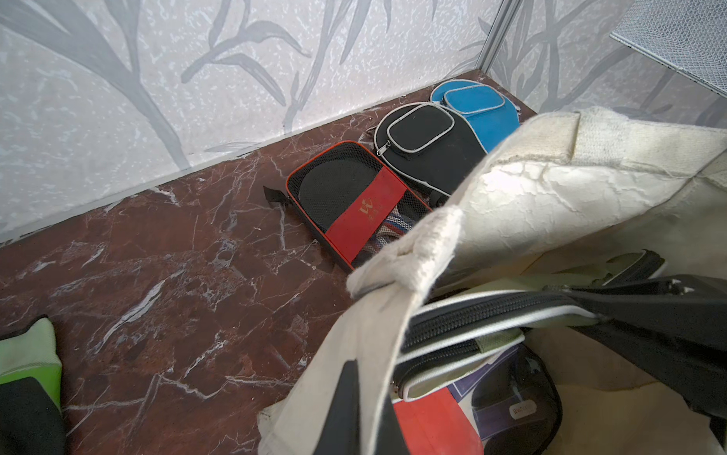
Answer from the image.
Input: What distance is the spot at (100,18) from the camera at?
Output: Approximately 11.8 in.
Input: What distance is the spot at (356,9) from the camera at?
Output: Approximately 18.3 in.
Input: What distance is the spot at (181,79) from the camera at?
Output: Approximately 15.2 in.
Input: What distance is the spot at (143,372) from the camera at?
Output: Approximately 12.1 in.
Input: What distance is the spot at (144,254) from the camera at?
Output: Approximately 14.8 in.
